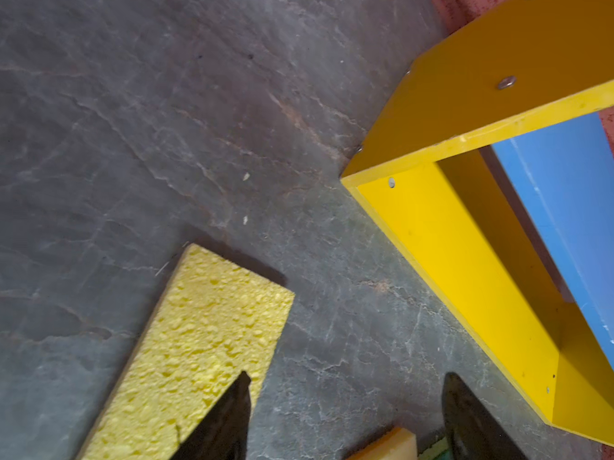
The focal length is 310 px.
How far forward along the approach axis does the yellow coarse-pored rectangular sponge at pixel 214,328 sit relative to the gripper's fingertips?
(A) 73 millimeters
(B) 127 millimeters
(A)
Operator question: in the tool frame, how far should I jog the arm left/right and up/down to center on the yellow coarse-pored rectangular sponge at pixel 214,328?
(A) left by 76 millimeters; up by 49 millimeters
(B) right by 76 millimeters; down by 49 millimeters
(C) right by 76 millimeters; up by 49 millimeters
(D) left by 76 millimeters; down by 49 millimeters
(D)
